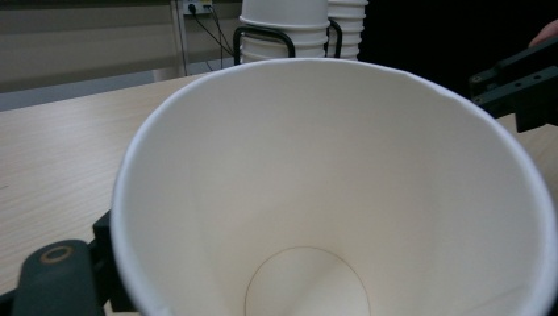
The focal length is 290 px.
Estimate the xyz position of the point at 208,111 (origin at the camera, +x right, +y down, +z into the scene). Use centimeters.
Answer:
(-2.3, -1.5, 9.3)

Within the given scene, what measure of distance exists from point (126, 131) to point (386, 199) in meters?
0.340

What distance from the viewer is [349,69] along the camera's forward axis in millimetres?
105

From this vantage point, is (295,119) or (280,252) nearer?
(295,119)

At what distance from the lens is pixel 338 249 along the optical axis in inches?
6.30

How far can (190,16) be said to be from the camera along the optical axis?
1.595 meters

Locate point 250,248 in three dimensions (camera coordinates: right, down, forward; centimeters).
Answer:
(-1.5, 4.6, 14.7)

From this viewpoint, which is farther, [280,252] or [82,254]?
[280,252]

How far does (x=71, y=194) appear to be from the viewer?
256mm

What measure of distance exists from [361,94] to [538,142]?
15.19 inches

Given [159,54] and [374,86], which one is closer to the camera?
[374,86]

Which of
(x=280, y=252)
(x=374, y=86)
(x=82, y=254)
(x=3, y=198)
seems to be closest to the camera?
(x=82, y=254)

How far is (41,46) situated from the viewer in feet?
4.198

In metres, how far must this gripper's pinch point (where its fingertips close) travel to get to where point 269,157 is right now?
0.019

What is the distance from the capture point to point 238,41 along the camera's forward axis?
0.918ft

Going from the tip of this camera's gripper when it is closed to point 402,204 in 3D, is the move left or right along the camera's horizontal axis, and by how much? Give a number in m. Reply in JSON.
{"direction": "right", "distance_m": 0.037}

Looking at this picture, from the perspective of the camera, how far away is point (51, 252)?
0.063 meters

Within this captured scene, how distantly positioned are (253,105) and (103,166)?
256 millimetres

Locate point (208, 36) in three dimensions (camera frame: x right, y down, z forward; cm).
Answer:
(-42.3, -73.4, 171.2)

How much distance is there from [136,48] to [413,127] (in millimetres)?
1723

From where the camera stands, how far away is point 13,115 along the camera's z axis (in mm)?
383

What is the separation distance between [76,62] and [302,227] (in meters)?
1.662

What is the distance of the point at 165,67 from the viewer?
5.393 feet

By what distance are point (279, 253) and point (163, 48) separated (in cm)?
169.7

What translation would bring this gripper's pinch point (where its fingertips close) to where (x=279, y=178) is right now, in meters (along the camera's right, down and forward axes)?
(-0.009, 0.002, 0.022)

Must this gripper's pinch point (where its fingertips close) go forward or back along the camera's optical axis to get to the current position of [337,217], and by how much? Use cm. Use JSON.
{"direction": "forward", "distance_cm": 3.4}

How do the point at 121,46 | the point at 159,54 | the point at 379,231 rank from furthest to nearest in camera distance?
the point at 159,54 > the point at 121,46 > the point at 379,231
